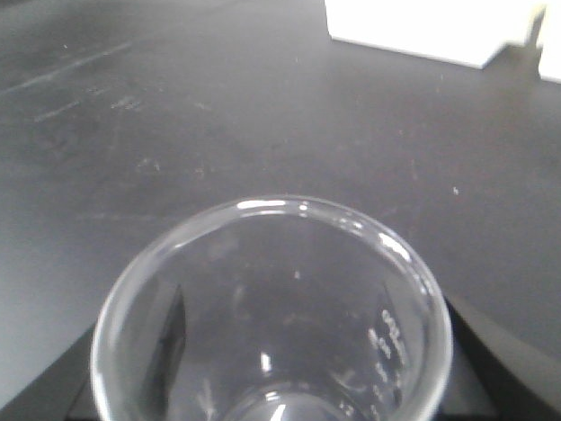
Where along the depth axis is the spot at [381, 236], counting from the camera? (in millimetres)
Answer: 103
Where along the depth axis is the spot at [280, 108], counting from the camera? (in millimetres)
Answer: 280
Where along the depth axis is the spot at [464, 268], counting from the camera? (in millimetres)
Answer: 170
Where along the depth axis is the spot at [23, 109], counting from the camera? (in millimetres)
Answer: 307
